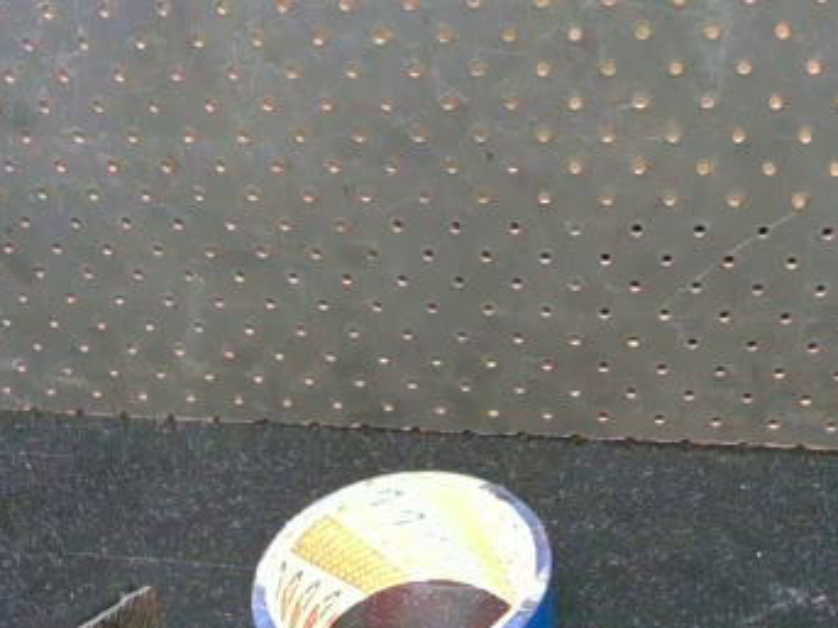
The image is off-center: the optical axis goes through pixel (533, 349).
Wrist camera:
- How far is the tape roll from the fingertips along the camera's axes (x forward, y left, z up)? Express x, y, z in centimeters as the signed offset from the fingertips to it.
= [19.9, 4.8, -6.3]
